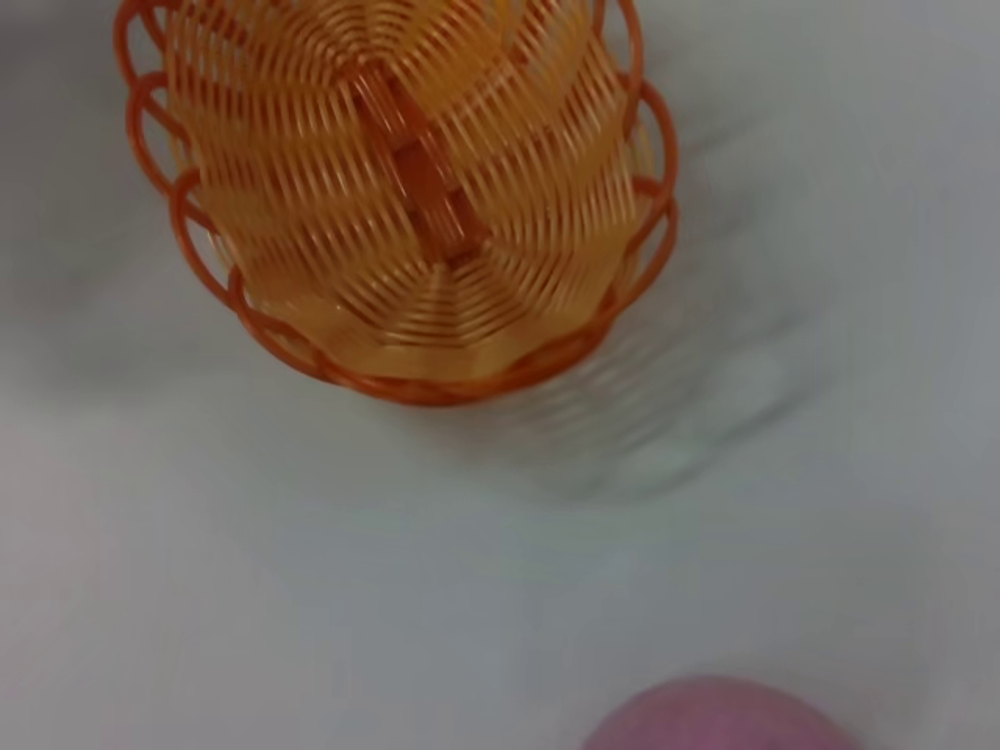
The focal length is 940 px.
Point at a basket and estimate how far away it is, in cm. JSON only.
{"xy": [425, 194], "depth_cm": 26.3}
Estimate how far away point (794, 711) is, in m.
0.190
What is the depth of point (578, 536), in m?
0.229
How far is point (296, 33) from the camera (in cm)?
28.2
